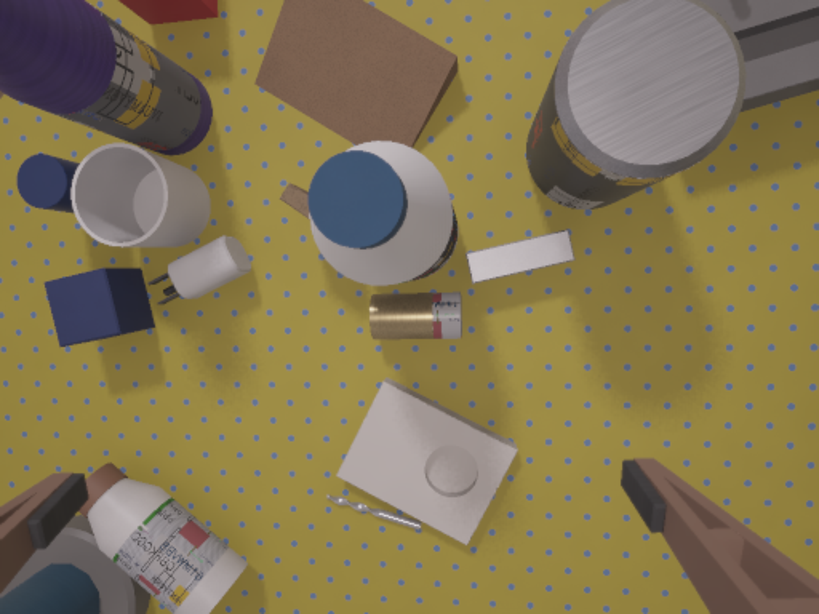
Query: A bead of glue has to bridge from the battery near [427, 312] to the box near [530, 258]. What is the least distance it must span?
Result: 0.8 cm.
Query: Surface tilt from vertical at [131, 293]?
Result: 0°.
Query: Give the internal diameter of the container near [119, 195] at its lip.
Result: 4.9 cm.
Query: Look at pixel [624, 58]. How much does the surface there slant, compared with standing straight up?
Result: 90°.
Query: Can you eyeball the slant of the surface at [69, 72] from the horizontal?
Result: 69°.
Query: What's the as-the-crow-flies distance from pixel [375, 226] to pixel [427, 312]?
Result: 13.9 cm.
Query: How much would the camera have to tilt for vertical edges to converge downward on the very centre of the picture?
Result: 7°.
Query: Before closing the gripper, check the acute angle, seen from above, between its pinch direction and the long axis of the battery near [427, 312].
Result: 0°.
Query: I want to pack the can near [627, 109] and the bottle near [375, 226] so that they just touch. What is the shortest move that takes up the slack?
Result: 4.7 cm.
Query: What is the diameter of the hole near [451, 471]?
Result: 3.0 cm.
